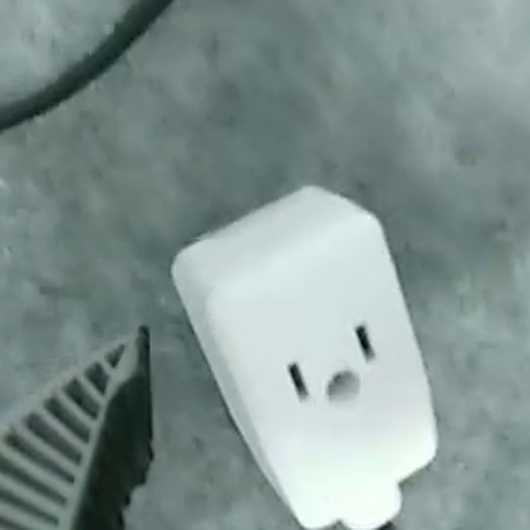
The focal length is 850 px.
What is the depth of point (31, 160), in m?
0.14
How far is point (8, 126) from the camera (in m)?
0.14
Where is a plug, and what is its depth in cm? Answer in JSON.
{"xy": [289, 293], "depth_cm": 12.8}
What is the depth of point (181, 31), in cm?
14.5
